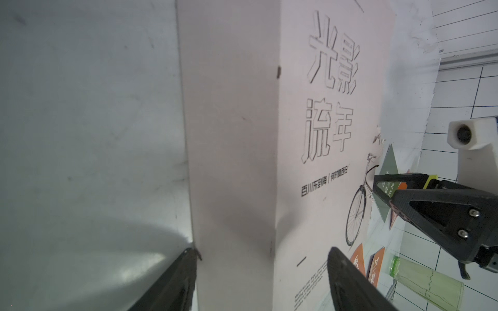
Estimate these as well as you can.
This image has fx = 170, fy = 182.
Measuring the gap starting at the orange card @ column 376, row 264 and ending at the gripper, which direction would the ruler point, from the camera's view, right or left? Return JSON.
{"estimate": "left"}
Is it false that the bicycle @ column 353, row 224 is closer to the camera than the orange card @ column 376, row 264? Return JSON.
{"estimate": "no"}
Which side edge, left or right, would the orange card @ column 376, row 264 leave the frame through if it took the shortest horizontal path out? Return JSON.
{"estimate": "right"}
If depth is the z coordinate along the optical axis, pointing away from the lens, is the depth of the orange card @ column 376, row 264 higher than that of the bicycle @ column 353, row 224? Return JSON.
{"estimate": "yes"}
